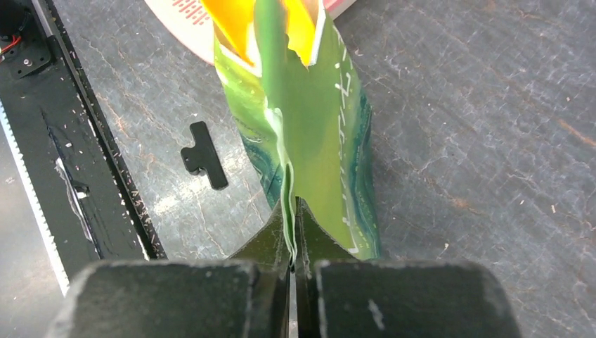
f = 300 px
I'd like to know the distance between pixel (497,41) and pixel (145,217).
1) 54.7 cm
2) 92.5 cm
1)
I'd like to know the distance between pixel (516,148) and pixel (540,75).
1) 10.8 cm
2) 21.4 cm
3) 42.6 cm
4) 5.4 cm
1)
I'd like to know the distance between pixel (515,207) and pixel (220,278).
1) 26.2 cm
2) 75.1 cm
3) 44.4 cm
3)
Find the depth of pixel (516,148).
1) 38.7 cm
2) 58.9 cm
1)
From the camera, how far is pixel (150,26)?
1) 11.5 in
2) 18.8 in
2)
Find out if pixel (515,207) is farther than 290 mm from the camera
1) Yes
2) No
1)
